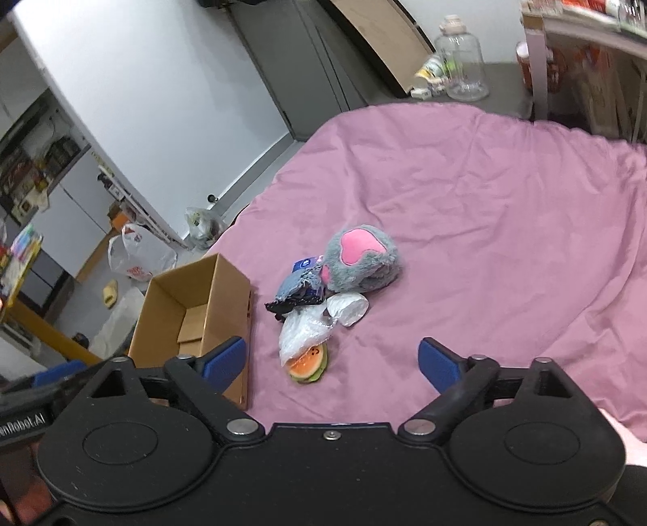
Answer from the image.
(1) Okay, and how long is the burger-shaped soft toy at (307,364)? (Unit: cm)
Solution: 4.9 cm.
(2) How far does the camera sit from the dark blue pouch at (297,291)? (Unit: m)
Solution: 0.348 m.
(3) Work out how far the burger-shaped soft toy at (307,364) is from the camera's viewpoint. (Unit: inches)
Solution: 12.5 in.
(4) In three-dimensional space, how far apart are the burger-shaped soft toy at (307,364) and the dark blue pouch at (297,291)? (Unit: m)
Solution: 0.085 m.
